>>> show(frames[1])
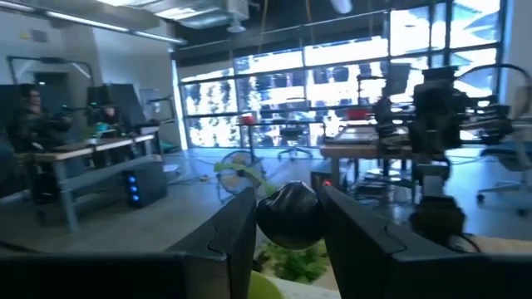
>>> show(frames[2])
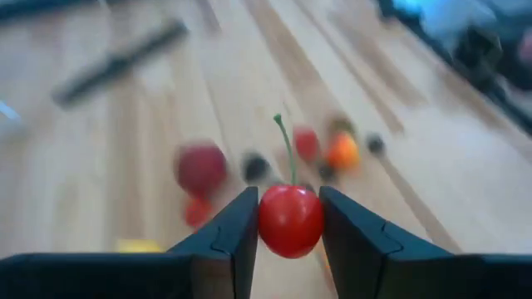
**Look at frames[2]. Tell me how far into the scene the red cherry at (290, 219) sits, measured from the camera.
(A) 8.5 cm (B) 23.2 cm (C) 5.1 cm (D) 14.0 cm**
A

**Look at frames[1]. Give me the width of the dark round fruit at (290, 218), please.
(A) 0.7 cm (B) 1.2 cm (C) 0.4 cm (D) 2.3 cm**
D

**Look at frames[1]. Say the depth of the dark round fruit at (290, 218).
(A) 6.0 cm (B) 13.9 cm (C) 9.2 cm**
C

